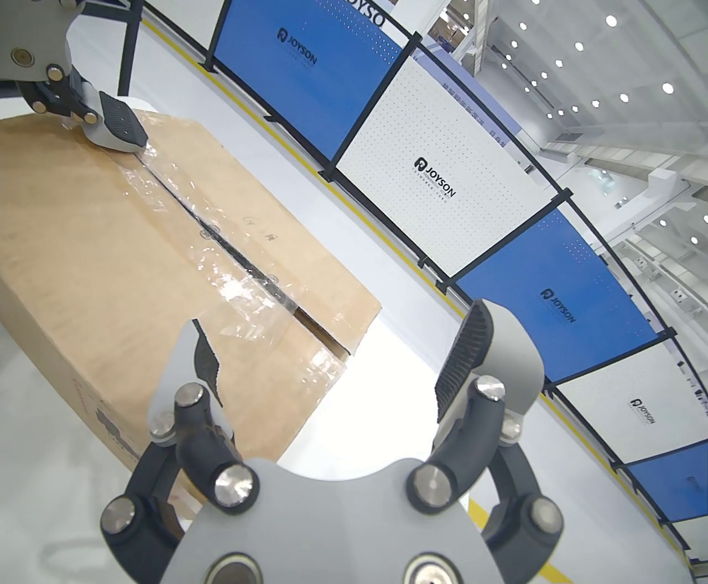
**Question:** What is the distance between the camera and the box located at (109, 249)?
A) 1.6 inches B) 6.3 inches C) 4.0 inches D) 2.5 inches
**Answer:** B

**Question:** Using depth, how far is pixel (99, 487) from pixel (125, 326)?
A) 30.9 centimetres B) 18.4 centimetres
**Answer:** B

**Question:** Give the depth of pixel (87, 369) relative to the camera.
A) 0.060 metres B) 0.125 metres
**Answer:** B

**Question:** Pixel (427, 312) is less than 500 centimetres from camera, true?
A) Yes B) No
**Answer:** A

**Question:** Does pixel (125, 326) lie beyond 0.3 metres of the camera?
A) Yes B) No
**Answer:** B

